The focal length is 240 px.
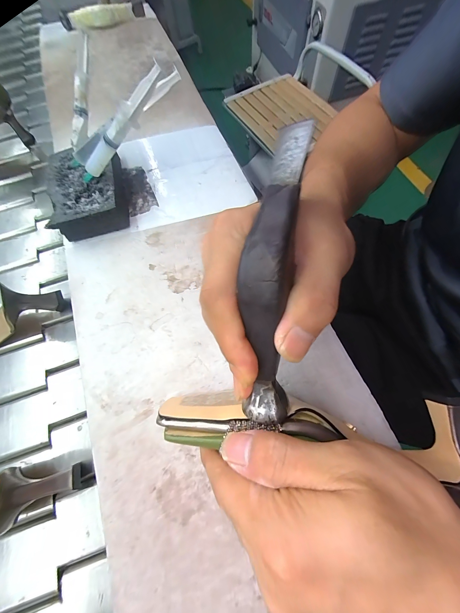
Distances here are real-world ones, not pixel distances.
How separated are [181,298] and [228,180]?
0.596ft

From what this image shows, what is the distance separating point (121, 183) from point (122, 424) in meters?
0.297

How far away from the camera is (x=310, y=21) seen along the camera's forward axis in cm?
96.3

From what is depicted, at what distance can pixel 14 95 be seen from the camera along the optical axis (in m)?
0.538

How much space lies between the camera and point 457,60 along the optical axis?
0.203 meters

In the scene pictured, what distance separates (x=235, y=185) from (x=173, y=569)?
391 mm

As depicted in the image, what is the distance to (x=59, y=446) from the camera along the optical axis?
267 millimetres

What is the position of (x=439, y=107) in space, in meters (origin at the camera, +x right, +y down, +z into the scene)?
(0.199, -0.188, 0.230)

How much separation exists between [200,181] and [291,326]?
0.286 m

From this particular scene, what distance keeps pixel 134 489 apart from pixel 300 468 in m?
0.164

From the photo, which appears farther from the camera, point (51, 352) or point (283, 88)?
point (283, 88)

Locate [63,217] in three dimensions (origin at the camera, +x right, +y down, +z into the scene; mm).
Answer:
(-187, -100, 273)

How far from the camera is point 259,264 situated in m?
0.113

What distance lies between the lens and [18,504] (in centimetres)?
21.1

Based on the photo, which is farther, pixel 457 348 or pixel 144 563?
pixel 457 348

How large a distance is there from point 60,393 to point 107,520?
0.498 feet

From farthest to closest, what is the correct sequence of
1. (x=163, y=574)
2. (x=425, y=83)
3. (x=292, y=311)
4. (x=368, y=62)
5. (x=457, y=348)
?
(x=368, y=62), (x=457, y=348), (x=425, y=83), (x=163, y=574), (x=292, y=311)

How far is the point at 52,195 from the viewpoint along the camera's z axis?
11.33 inches

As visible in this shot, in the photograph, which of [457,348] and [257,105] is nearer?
[457,348]

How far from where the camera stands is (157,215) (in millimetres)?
311

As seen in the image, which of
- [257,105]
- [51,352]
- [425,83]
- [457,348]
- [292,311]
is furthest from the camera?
[257,105]

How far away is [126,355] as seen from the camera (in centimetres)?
24.4

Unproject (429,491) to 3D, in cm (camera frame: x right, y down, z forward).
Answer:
(8.7, 8.1, 10.7)
